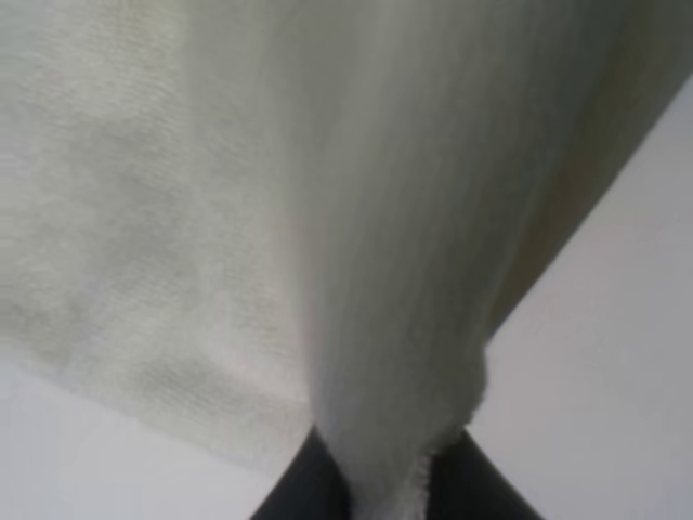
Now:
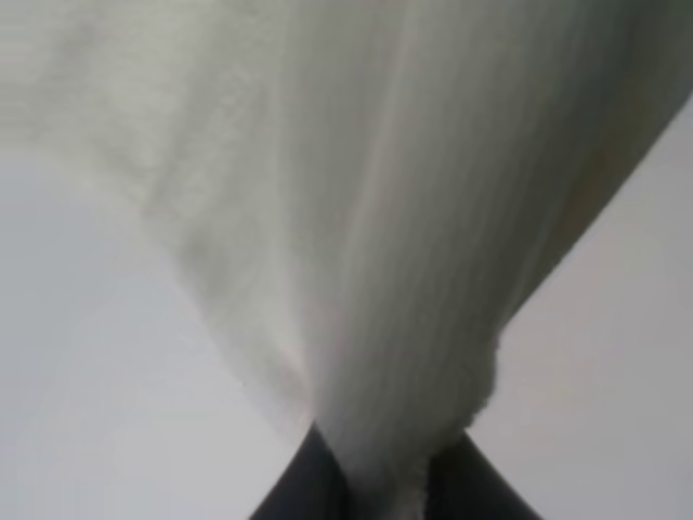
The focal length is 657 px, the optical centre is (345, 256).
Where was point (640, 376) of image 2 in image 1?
[652, 416]
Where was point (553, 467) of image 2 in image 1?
out of view
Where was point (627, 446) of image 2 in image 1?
[643, 496]
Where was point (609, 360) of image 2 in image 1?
[612, 404]
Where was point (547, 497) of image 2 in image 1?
out of view
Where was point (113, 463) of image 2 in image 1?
out of view
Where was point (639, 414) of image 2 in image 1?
[654, 458]
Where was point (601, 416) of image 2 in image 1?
[610, 468]
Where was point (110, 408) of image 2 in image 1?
out of view
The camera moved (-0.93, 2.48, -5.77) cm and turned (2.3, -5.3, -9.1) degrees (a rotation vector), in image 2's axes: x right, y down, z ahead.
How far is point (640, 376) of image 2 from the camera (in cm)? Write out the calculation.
Same point in image 1: (652, 416)
Lens distortion: small
Corrected for the turn = (652, 416) rotated by (-2.3, 5.3, 9.1) degrees = (700, 507)
Disparity in y = 507 - 376 = 131 px
Pixels from centre = 507 - 256 = 251 px
Depth = (focal length * move down - pixels from centre * move ahead) / disparity = (657 * 2.48 - 251 * (-5.77)) / 131 = (1629.36 - (-1448.27)) / 131 = 3077.63 / 131 = 23.5 cm
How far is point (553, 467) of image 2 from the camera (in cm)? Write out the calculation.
Same point in image 1: out of view, so can't triangulate
Estimated depth ≈ 25.7 cm
